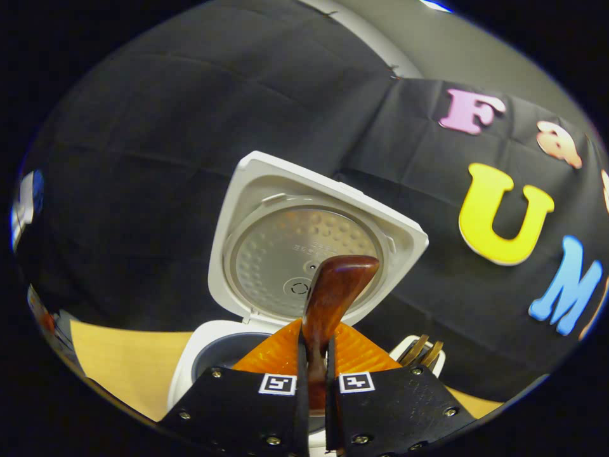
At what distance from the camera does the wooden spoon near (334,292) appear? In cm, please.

8.2 centimeters

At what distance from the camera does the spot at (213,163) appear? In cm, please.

74.5 centimeters

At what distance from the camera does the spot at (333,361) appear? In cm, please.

7.6 centimeters

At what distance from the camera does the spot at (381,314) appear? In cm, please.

67.4 centimeters

